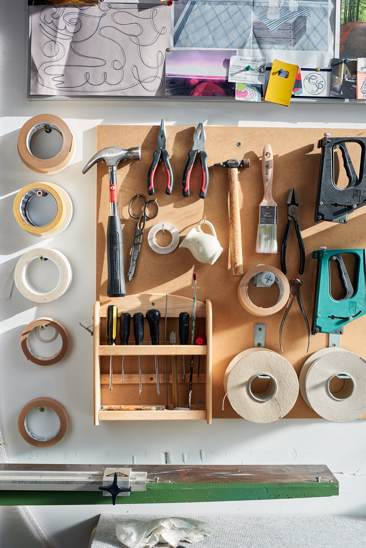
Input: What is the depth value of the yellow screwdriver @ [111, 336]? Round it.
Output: It's 99 cm away.
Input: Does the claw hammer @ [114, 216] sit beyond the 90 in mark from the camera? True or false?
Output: false
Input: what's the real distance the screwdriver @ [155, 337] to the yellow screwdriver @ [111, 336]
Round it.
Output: Around 9 cm.
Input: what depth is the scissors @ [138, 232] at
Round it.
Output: That's 103 cm.
